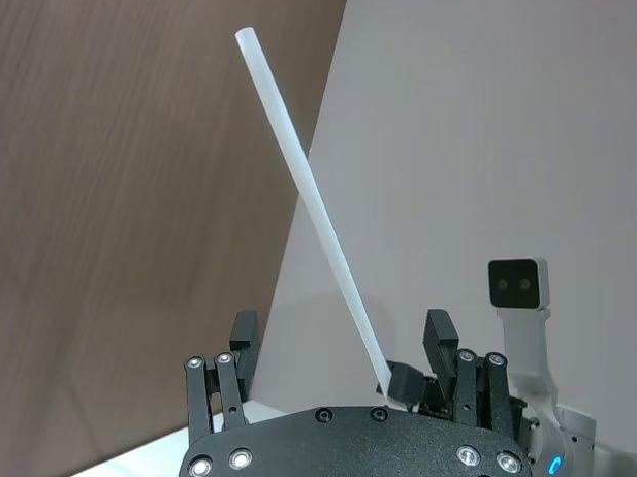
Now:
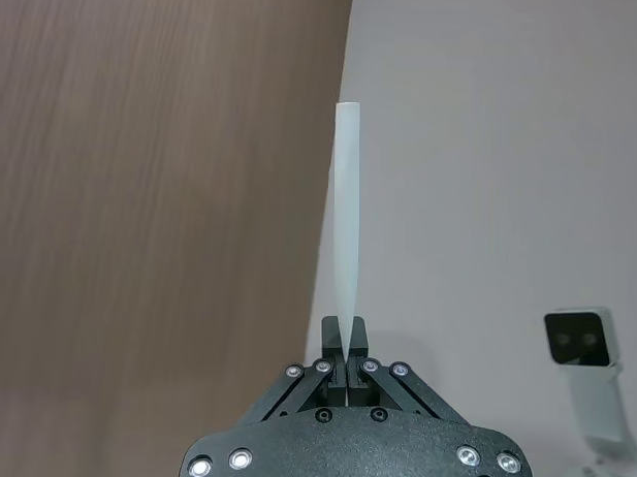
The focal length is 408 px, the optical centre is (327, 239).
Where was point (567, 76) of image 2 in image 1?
[561, 40]
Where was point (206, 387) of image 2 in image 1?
[195, 321]
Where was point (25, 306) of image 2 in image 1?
[25, 217]
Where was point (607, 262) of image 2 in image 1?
[582, 223]
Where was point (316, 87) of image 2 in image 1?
[316, 41]
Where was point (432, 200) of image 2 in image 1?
[421, 158]
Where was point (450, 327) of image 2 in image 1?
[430, 280]
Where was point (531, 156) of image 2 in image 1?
[519, 118]
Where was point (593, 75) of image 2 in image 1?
[586, 39]
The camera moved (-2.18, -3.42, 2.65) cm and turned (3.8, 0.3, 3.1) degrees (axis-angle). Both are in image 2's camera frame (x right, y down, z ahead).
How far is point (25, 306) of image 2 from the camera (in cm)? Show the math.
In image 1: (25, 217)
Lens distortion: small
With the camera's turn undone = (25, 217) rotated by (-3.8, -0.3, -3.1) degrees = (22, 261)
Parallax in y = 261 − 306 = -45 px
Pixels from centre = 261 − 239 = 22 px
Depth = (focal length × move down − pixels from centre × move ahead) ÷ parallax = (408 × (-3.42) − 22 × 2.65) ÷ (-45) = (-1395.36 − 58.3) ÷ (-45) = -1453.66 ÷ (-45) = 32.3 cm
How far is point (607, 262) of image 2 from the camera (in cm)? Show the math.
In image 1: (582, 223)
Lens distortion: small
With the camera's turn undone = (582, 223) rotated by (-3.8, -0.3, -3.1) degrees = (578, 236)
Parallax in x = 578 − 607 = -29 px
Pixels from centre = 578 − 327 = 251 px
Depth = (focal length × move right − pixels from centre × move ahead) ÷ parallax = (408 × (-2.18) − 251 × 2.65) ÷ (-29) = (-889.44 − 665.15) ÷ (-29) = -1554.59 ÷ (-29) = 53.6 cm
